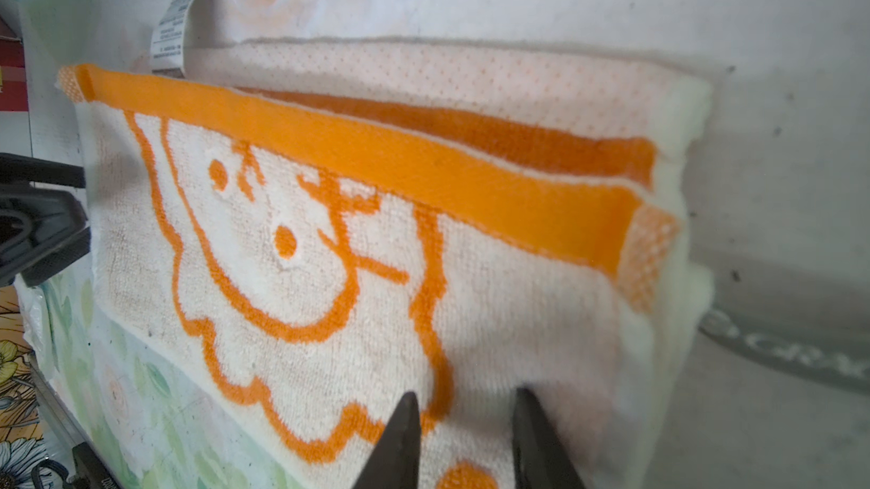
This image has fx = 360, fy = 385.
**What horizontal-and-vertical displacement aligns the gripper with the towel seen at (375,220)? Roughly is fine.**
left by 23 millimeters, up by 41 millimeters

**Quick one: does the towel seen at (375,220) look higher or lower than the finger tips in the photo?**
higher

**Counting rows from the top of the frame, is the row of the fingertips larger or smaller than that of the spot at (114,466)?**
smaller

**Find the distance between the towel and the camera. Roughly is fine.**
97 millimeters

